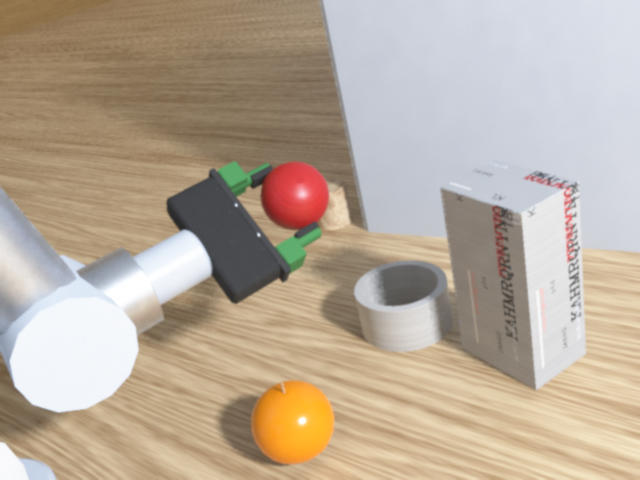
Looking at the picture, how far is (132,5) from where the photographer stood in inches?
148.96

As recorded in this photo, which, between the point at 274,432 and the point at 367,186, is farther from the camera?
the point at 367,186

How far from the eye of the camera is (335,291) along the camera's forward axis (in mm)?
811

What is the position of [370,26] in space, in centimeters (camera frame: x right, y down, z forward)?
(5.6, -23.5, 77.7)

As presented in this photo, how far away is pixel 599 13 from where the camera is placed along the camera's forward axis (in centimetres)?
65.6

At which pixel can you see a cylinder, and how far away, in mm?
(337,206), 935 mm

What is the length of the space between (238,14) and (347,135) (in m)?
2.063

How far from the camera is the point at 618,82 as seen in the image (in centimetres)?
67.9

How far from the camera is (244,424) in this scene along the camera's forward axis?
643mm

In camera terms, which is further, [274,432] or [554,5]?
[554,5]

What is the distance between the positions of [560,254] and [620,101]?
0.213 m

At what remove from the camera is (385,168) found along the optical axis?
2.826 ft

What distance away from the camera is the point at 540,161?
2.487ft

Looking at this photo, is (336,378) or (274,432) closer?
(274,432)

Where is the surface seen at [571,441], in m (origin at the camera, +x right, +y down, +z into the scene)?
(0.195, 0.156, 0.547)

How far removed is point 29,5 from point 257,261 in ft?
12.443

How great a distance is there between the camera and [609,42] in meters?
0.665

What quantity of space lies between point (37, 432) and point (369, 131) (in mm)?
488
